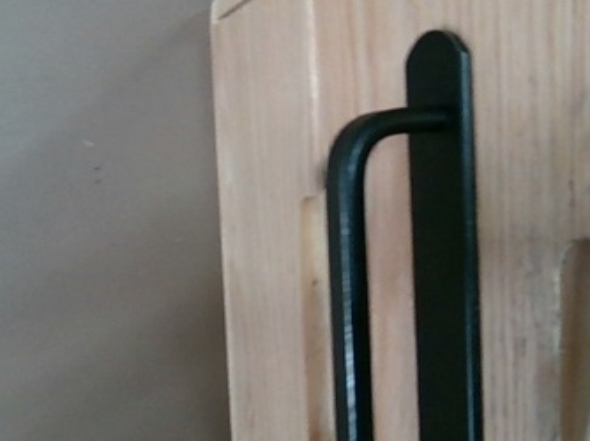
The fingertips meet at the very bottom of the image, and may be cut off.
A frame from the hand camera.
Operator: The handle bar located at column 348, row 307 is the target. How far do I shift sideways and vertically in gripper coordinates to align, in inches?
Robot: right 1.6 in / up 1.0 in
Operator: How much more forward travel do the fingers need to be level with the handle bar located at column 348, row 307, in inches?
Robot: 0.4 in
